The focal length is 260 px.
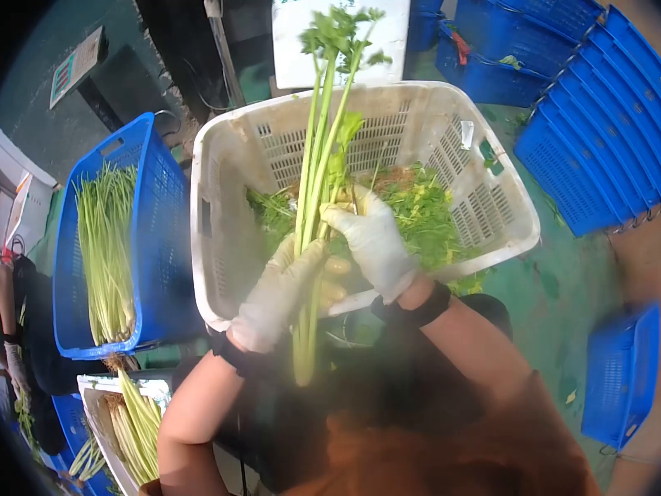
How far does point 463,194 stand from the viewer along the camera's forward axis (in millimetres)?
641

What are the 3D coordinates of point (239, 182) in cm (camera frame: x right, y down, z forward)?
(-27.2, -19.2, 70.7)

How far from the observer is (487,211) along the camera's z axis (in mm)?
558

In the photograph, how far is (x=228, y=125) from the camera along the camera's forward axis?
50.6cm

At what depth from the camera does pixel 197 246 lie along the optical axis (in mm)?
409

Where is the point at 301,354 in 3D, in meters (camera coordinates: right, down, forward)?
(-0.040, 0.139, 0.313)

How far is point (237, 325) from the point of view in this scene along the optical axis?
0.250 meters

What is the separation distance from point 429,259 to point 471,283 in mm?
175

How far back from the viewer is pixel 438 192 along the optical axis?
0.749 meters

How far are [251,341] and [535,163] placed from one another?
120.7cm

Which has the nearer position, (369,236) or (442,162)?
(369,236)

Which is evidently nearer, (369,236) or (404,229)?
(369,236)

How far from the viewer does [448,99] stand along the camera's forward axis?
21.35 inches

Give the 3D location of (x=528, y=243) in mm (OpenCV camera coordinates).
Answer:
(386, -9, 388)

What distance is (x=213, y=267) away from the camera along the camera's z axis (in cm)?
44.8

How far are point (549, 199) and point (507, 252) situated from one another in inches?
30.49

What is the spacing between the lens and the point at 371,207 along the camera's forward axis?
27.2 cm

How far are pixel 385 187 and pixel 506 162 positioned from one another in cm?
40.7

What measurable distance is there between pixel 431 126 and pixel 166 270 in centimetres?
82.8

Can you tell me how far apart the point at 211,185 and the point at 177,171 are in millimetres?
302
